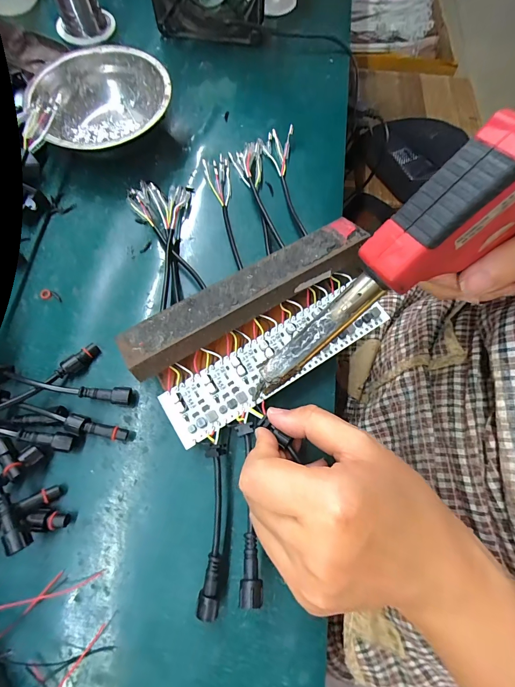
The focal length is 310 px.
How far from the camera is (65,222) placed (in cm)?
28.2

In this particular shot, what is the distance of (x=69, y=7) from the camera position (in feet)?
1.129

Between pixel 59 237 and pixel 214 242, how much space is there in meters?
0.135

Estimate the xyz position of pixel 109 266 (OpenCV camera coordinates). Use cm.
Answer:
(-12.7, -6.5, 26.8)

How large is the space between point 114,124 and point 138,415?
289mm

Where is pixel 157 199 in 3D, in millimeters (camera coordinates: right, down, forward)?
(-91, -131, 285)

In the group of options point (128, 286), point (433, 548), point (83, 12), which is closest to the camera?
point (433, 548)

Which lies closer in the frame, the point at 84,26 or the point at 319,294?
the point at 319,294

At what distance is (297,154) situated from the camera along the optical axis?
12.45 inches

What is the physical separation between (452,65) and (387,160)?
552 mm

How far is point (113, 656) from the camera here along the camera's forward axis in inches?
7.22

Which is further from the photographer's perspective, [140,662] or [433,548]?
[140,662]

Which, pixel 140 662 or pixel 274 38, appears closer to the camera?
pixel 140 662

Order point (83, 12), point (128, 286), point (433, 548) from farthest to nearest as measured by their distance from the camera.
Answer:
point (83, 12) > point (128, 286) > point (433, 548)

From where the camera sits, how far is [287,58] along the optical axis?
35.3cm

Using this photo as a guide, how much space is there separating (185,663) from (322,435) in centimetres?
15.8

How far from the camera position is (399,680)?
249 millimetres

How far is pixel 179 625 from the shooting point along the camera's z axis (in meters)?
0.190

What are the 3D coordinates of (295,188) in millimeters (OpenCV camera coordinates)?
(36, -149, 301)

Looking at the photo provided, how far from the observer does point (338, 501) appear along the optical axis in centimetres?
13.6

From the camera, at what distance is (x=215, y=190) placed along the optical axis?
0.973 ft

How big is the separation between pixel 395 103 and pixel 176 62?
1.836 ft

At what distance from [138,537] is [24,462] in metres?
0.089
